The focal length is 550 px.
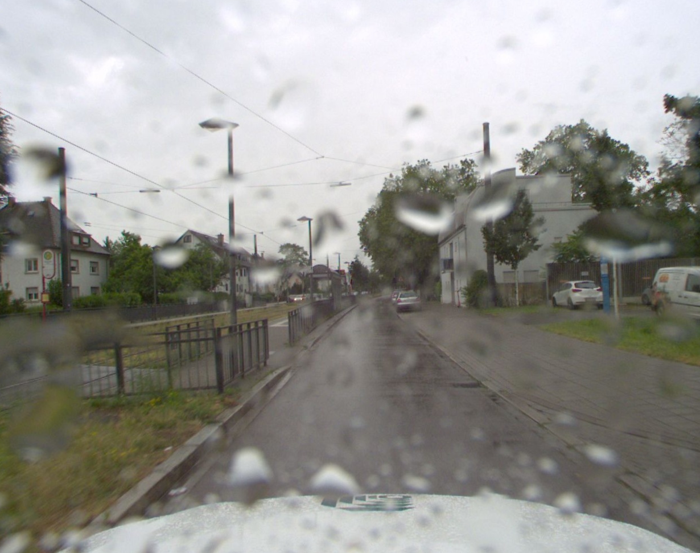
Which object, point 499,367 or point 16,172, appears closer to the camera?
point 499,367

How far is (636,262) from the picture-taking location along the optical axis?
3160 cm

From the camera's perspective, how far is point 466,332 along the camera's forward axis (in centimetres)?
1817

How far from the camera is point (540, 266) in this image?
3734 cm

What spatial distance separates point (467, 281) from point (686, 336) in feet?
71.8

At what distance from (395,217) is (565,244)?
33.1 metres

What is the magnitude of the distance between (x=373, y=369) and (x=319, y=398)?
292 centimetres

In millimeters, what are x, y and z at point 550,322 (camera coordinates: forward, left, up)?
(18878, -6939, -1578)

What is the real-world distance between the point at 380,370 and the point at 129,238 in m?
61.5

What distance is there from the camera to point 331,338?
17.8 m

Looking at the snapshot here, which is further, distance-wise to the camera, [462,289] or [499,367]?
[462,289]

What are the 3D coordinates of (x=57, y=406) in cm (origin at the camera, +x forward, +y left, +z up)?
(804, 421, -186)

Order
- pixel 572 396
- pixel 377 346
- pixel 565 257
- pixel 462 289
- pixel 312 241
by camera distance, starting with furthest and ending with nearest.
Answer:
1. pixel 462 289
2. pixel 565 257
3. pixel 312 241
4. pixel 377 346
5. pixel 572 396

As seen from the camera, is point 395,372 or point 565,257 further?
point 565,257

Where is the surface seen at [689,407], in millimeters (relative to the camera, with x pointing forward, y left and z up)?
(6330, -3970, -1509)

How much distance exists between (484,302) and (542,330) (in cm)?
1659

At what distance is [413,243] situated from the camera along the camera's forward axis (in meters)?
60.1

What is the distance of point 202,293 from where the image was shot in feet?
205

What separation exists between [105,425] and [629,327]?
14320 millimetres

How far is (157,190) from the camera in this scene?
35015 mm

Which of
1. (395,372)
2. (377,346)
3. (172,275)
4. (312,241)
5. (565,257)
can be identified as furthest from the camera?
(172,275)

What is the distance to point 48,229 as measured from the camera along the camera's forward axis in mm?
57493

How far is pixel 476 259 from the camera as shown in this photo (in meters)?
37.6
